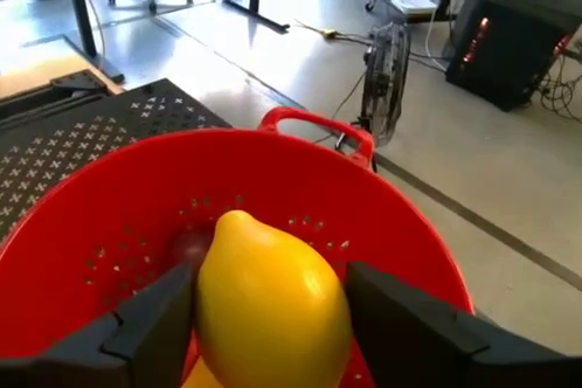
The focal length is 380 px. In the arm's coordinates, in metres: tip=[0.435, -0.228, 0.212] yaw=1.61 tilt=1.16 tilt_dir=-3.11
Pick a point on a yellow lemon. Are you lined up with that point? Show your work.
Yellow lemon: pixel (268, 306)
Where the gripper would land, going straight down: (276, 275)
Error right in the image ≈ -0.004 m
Error up in the image ≈ -0.017 m
Image right, in the arm's axes = (cos(yaw), sin(yaw)) = (cos(1.61), sin(1.61)) = (-0.039, 0.999)
Image up, in the arm's axes = (-sin(yaw), cos(yaw)) = (-0.999, -0.039)
Move = error right × image right + error up × image up = -0.004 × (-0.039, 0.999) + (-0.017) × (-0.999, -0.039) = (0.017, -0.003) m
Target = tip + move = (0.435, -0.228) + (0.017, -0.003) = (0.452, -0.231) m
Length of the move = √(0.017² + (-0.003)²) = 0.017 m
Lined up (within 0.02 m)? 0.017 < 0.02, so yes
